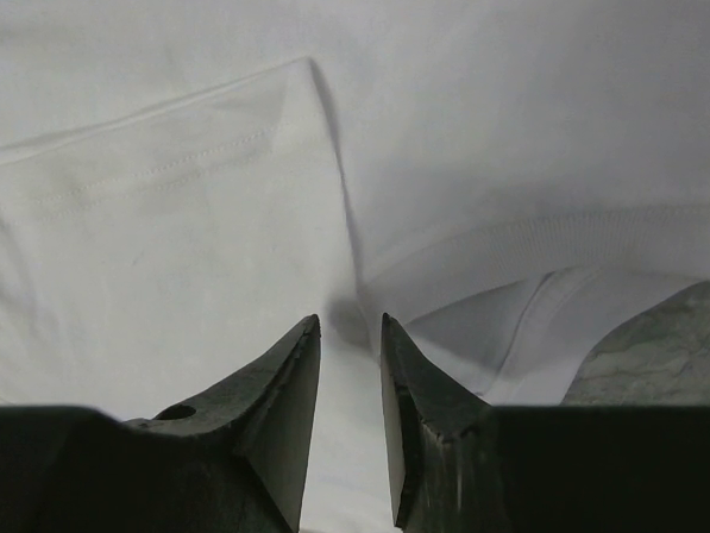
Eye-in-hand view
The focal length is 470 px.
The point at [448, 73] and the point at [670, 469]: which one is nearer to the camera?
The point at [670, 469].

Range to the point at [14, 531]?
Approx. 2.9cm.

Could you work out the distance between the point at [632, 326] and the point at [670, 469]?
Approx. 13.9cm.

What's the camera depth reading for the point at [186, 212]?
Approx. 15.7cm.

Compute the depth of the point at [17, 127] in camera coordinates.
Approx. 15.3cm.

does the point at [350, 287] sit further than 32cm away from the lens
Nope.

Calculate the distance from the point at [186, 212] to the point at [14, 531].
Approx. 13.7cm.

